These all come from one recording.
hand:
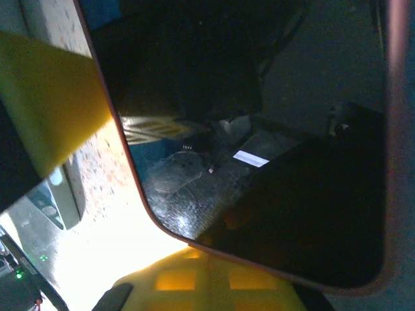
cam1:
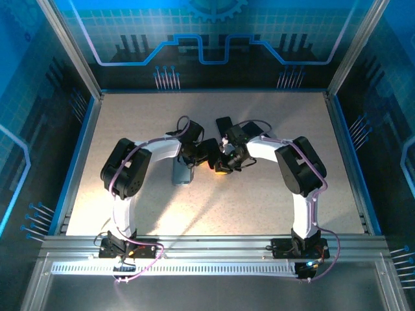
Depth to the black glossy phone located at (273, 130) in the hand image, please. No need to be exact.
approx. 0.06 m
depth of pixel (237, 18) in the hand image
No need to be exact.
approx. 0.05 m
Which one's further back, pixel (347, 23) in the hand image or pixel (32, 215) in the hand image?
pixel (32, 215) in the hand image
